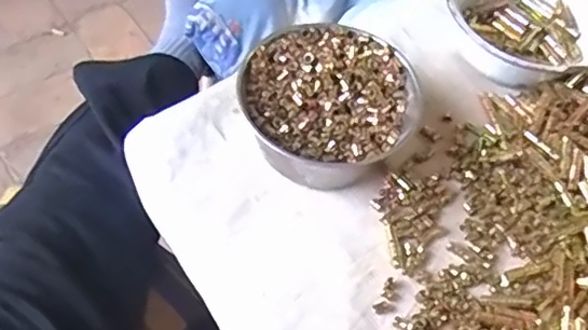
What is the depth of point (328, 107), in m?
0.54
